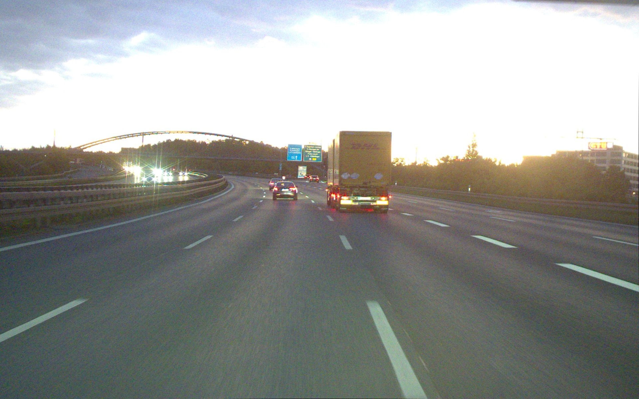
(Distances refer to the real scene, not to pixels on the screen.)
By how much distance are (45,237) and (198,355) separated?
20665 mm

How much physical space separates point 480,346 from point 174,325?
3.40m

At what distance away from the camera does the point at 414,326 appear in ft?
39.8

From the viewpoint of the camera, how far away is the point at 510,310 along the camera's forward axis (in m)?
13.7

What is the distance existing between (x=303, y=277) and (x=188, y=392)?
400 inches

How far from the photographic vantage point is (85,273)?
1890 centimetres

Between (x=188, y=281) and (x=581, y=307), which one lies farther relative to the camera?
(x=188, y=281)

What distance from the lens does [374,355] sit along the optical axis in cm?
1006

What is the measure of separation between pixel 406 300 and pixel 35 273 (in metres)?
7.05

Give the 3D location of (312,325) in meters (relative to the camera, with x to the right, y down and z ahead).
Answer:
(-0.05, 1.39, 12.30)

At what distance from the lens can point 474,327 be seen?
12.1 metres

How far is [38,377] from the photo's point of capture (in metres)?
8.84

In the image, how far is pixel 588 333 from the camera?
11558 millimetres

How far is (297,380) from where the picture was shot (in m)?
8.88

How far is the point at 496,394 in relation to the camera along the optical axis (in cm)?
827

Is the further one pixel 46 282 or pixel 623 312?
pixel 46 282

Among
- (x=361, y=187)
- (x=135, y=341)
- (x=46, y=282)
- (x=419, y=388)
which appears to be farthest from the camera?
(x=361, y=187)

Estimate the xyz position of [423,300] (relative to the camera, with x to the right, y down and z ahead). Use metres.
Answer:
(1.37, 1.36, 14.81)

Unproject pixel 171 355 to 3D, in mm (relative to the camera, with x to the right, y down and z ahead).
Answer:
(-1280, 1401, 10014)

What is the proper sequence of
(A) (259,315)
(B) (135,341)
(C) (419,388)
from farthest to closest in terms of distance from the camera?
(A) (259,315), (B) (135,341), (C) (419,388)

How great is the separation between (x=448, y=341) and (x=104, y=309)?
4.64 metres

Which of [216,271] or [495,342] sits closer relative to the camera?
[495,342]

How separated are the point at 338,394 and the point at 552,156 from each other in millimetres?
69870
